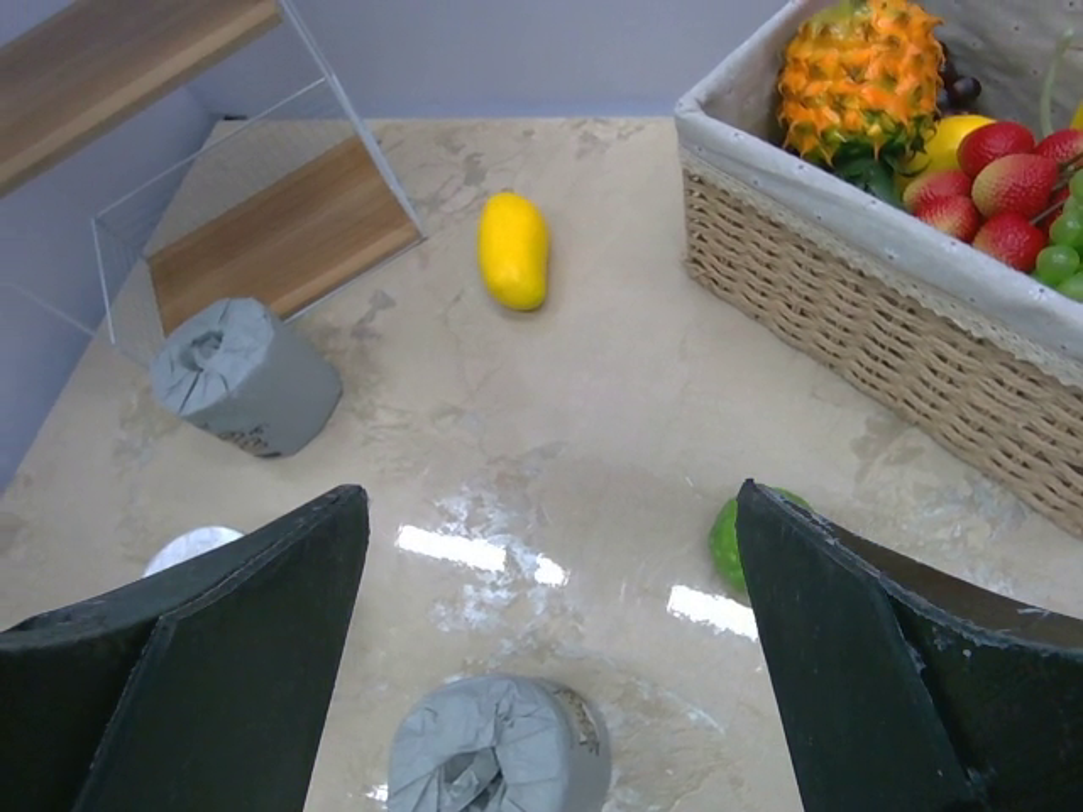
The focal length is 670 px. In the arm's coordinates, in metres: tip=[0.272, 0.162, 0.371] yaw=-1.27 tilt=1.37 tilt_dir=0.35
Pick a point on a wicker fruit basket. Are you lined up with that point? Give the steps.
Wicker fruit basket: pixel (945, 334)
Spot straight below the gripper: (684, 678)
Gap right in the picture ≈ 0.179 m
Gap up in the picture ≈ 0.172 m
Picture right, in the arm's axes = (cos(yaw), sin(yaw)) = (cos(-1.27), sin(-1.27)) = (0.296, -0.955)
Picture up, in the arm's axes = (-sin(yaw), cos(yaw)) = (0.955, 0.296)
Move = gap right × picture right + gap up × picture up = 0.179 × (0.296, -0.955) + 0.172 × (0.955, 0.296) = (0.217, -0.120) m
Target = tip + move = (0.272, 0.162) + (0.217, -0.120) = (0.489, 0.042) m
Length of the move = √(0.217² + (-0.120)²) = 0.248 m
Lined up (within 0.02 m)? 0.248 ≥ 0.02, so no
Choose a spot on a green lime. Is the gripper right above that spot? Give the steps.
Green lime: pixel (720, 557)
Spot straight below the gripper: (684, 678)
Gap right in the picture ≈ 0.033 m
Gap up in the picture ≈ 0.069 m
Picture right, in the arm's axes = (cos(yaw), sin(yaw)) = (cos(-1.27), sin(-1.27)) = (0.296, -0.955)
Picture up, in the arm's axes = (-sin(yaw), cos(yaw)) = (0.955, 0.296)
Move = gap right × picture right + gap up × picture up = 0.033 × (0.296, -0.955) + 0.069 × (0.955, 0.296) = (0.076, -0.011) m
Target = tip + move = (0.272, 0.162) + (0.076, -0.011) = (0.348, 0.151) m
Length of the move = √(0.076² + (-0.011)²) = 0.077 m
Lined up (within 0.02 m)? 0.077 ≥ 0.02, so no
